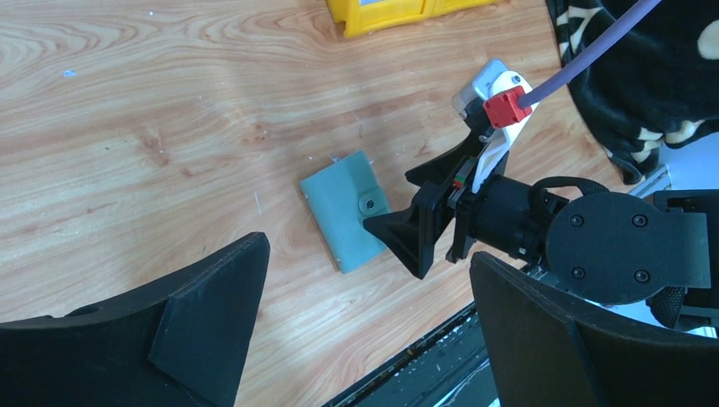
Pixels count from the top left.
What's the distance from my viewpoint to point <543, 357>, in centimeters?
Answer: Roughly 8.5 cm
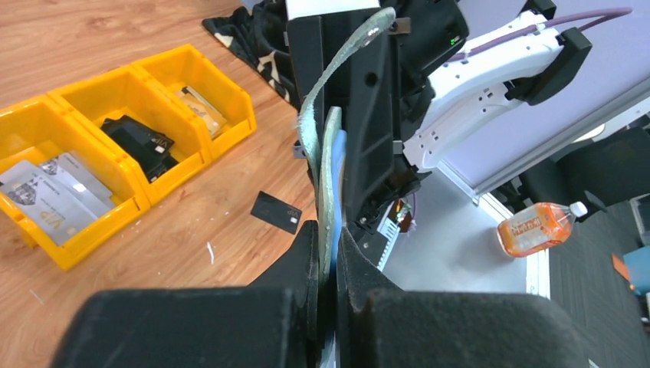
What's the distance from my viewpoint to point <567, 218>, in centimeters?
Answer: Roughly 76.5 cm
